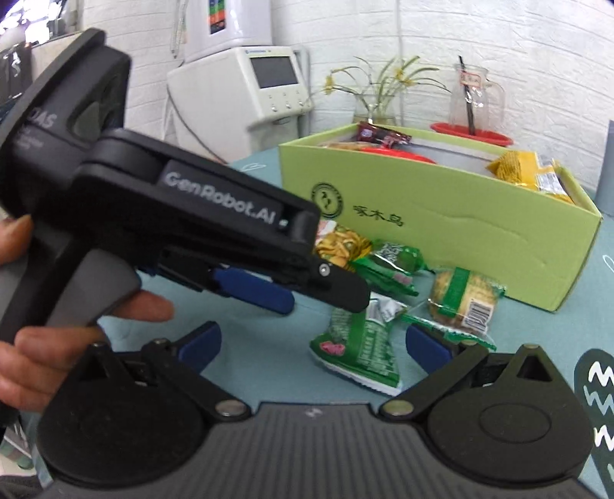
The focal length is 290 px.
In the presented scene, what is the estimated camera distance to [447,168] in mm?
180

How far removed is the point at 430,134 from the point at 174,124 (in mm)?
955

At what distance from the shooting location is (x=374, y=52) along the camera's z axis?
61.1 cm

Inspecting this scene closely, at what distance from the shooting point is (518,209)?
159mm

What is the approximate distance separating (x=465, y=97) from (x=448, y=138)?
318mm

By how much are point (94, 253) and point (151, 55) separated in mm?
1111

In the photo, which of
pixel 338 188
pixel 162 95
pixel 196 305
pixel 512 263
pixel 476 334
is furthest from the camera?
pixel 162 95

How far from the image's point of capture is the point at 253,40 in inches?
24.14

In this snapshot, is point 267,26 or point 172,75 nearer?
point 267,26

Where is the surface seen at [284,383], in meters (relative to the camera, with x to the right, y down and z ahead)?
(-0.019, 0.074, 0.154)

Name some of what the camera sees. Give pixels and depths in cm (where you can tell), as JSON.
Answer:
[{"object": "box", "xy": [461, 230], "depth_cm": 19.5}, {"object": "red basin", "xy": [479, 136]}, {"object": "white appliance", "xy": [249, 92], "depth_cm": 62.1}, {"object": "flower vase", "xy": [375, 104], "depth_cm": 57.9}, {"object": "glass jug", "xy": [475, 96]}]

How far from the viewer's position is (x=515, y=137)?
518 millimetres

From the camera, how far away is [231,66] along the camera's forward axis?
0.602 metres

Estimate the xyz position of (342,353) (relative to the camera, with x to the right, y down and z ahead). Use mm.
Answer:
(13, 50, 142)

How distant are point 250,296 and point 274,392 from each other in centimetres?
6.3

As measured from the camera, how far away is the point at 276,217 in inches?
3.31

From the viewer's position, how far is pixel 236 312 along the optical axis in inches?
8.03

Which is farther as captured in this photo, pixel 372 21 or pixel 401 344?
pixel 372 21
